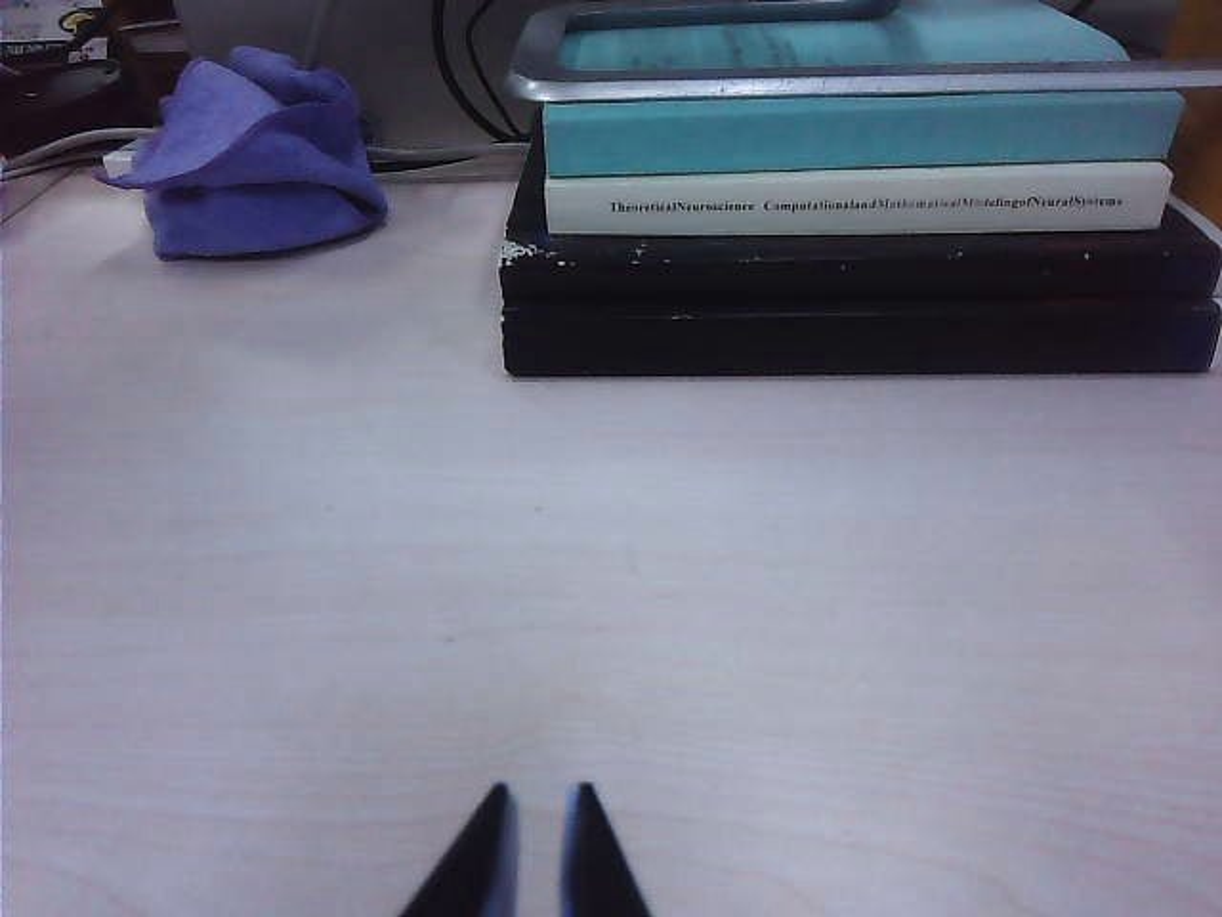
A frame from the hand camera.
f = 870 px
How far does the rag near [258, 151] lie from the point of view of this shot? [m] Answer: The rag near [258, 151] appears at a camera distance of 0.442m.
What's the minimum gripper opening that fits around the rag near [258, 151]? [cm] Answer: Edge to edge, the rag near [258, 151] spans 12.1cm.
